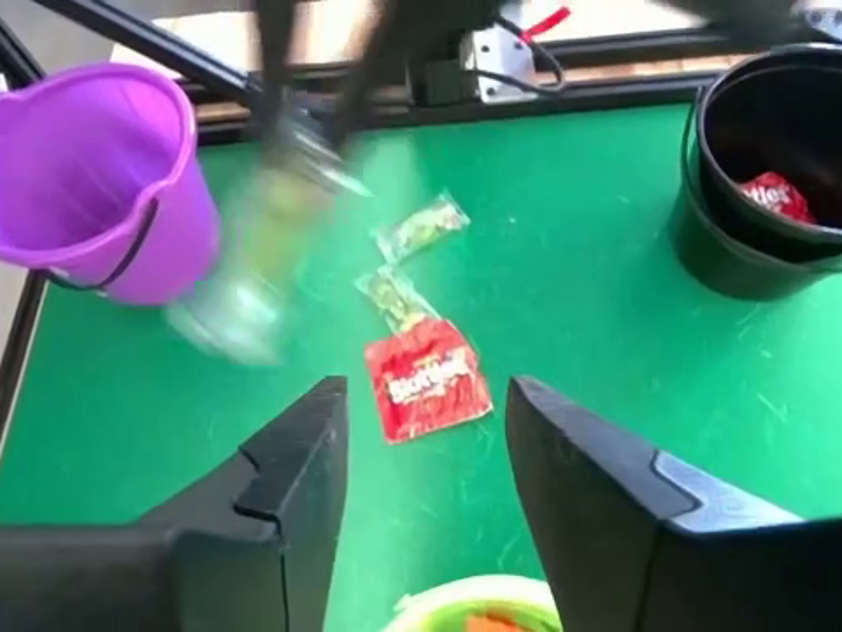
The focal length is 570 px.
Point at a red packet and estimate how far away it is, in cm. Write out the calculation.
Pixel: (428, 380)
Edges: (376, 392), (478, 360)
Size in pixels = √((478 − 376)² + (392 − 360)²) = 107 px
Physical size ≈ 7.8 cm
Distance from the camera = focal length × physical size / size in pixels = 570 × 7.8 / 107 = 41.6 cm
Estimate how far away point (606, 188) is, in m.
0.476
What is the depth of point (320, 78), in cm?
54.7
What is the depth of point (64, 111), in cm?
42.2
